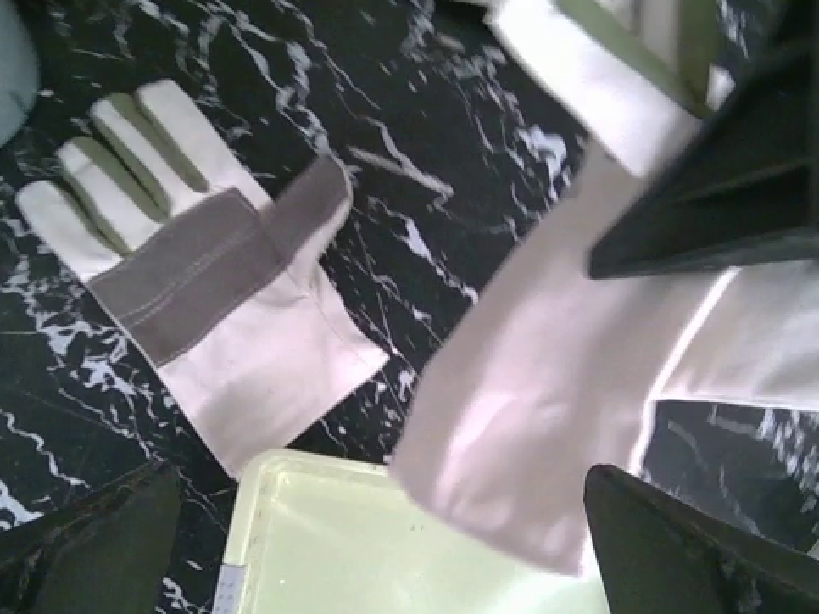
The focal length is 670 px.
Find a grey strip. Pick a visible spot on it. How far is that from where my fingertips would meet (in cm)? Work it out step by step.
Where the fingertips would meet: at (380, 477), depth ≈ 14.9 cm
Grey strip: at (221, 251), depth ≈ 44.3 cm
Ahead = object depth - fingertip depth = 44.3 - 14.9 = 29.4 cm
Right of the fingertips ≈ -10.8 cm
Down from the fingertips ≈ -11.4 cm
Distance = sqrt(ahead^2 + right^2 + down^2) = sqrt(29.4^2 + (-10.8)^2 + (-11.4)^2) = 33.3 cm
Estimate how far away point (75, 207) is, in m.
0.44
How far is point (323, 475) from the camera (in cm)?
43.3
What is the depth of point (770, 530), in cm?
47.6
